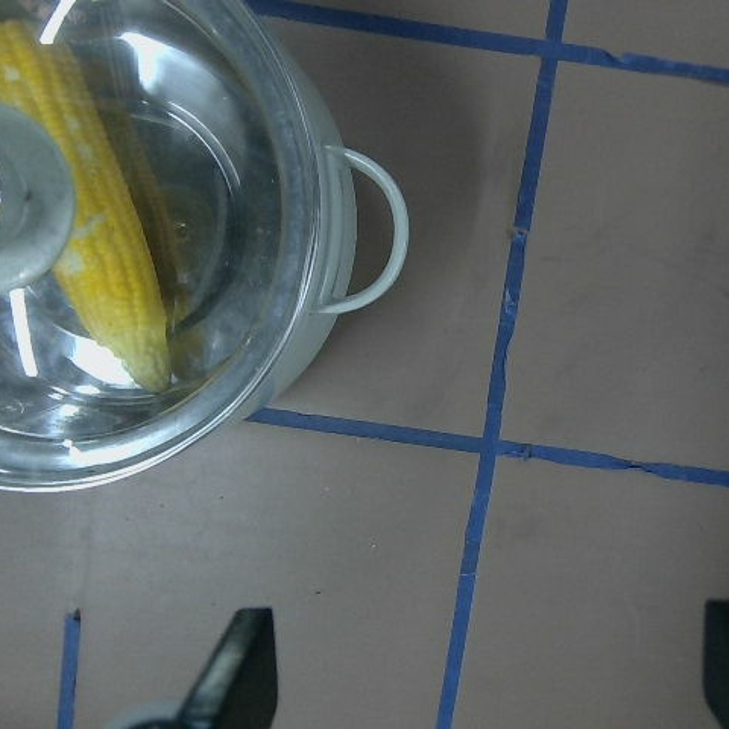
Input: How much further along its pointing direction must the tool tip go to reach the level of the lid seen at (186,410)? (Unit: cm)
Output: 14.6 cm
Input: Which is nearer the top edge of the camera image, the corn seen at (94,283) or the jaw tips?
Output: the corn seen at (94,283)
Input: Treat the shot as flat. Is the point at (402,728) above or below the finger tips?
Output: below
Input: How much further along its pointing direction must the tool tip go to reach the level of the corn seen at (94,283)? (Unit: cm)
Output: 18.0 cm
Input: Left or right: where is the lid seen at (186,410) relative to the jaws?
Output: left
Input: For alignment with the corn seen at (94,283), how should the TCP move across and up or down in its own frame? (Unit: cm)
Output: 17.2 cm left, then 8.1 cm up
